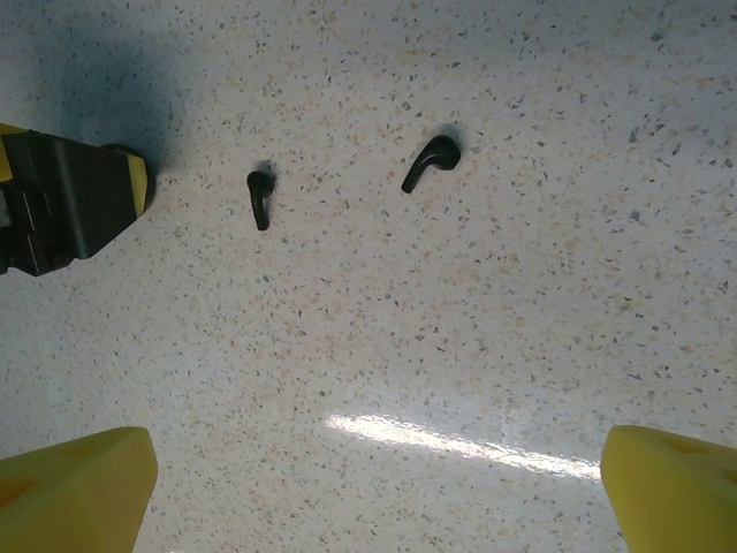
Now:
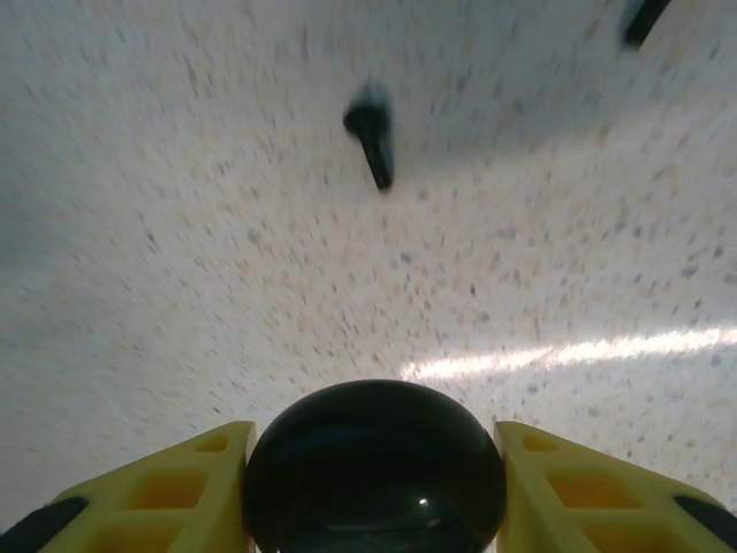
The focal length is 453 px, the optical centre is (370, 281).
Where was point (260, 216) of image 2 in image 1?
[186, 220]
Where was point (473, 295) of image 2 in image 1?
[299, 316]
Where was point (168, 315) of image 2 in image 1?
[105, 270]
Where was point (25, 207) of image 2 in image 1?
hidden
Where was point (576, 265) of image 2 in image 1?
[360, 314]
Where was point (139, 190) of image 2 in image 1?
hidden
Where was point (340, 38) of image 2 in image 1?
[261, 127]
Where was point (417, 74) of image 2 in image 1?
[297, 164]
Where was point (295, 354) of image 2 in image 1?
[182, 324]
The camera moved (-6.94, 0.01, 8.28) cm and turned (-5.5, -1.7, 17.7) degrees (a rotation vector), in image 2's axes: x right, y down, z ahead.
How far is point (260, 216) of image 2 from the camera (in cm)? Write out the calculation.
In image 1: (186, 220)
Lens distortion: small
Corrected for the turn = (186, 220) rotated by (5.5, 1.7, -17.7) degrees = (183, 234)
Parallax in x = 183 - 260 = -77 px
Pixels from centre = 183 - 370 = -187 px
Depth = (focal length × move right - pixels from centre × move ahead) / parallax = (453 × (-6.94) - (-187) × 8.28) / (-77) = (-3143.82 - (-1548.36)) / (-77) = -1595.46 / (-77) = 20.7 cm
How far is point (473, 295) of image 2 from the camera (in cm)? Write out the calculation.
In image 1: (299, 316)
Lens distortion: small
Corrected for the turn = (299, 316) rotated by (5.5, 1.7, -17.7) degrees = (320, 291)
Parallax in x = 320 - 473 = -153 px
Pixels from centre = 320 - 370 = -50 px
Depth = (focal length × move right - pixels from centre × move ahead) / parallax = (453 × (-6.94) - (-50) × 8.28) / (-153) = (-3143.82 - (-414)) / (-153) = -2729.82 / (-153) = 17.8 cm
